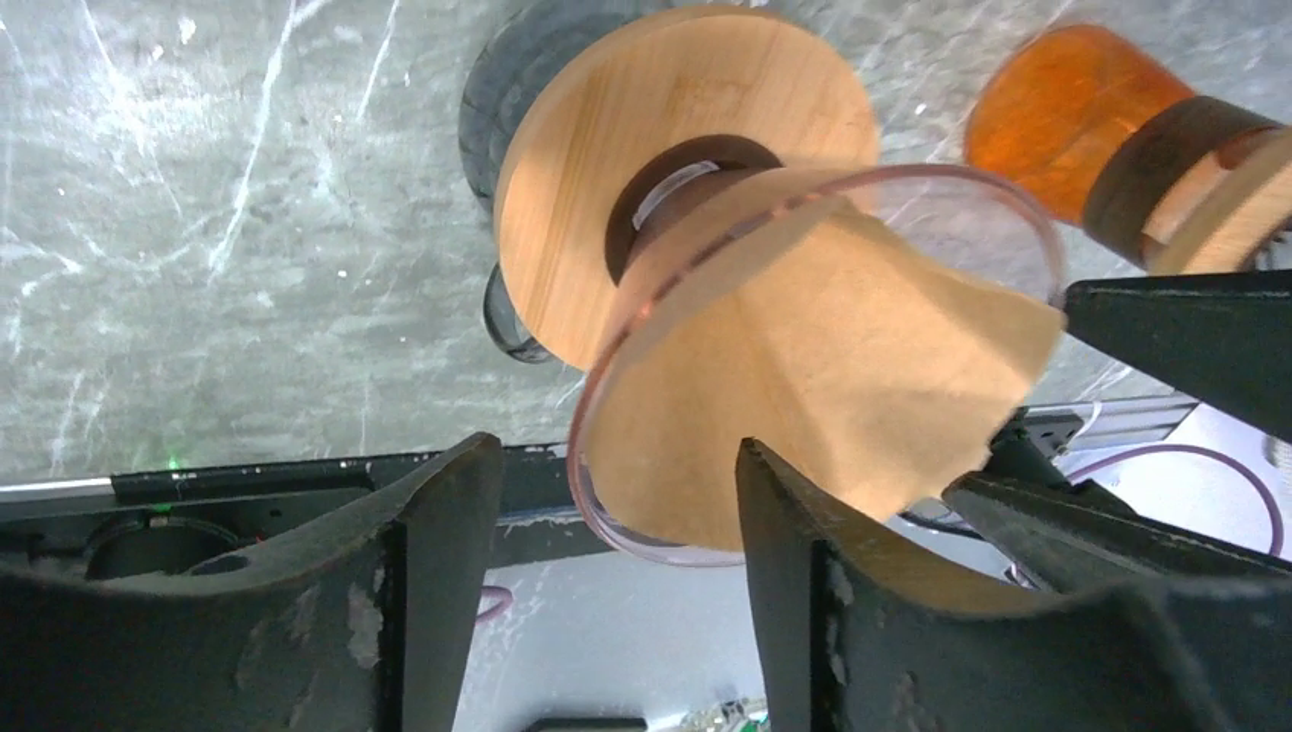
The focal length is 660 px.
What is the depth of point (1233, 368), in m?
0.14
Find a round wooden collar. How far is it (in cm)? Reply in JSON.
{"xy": [706, 72], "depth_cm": 16.5}
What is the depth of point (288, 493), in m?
0.35
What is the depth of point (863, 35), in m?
0.29
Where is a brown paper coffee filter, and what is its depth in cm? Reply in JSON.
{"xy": [849, 354], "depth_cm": 17.9}
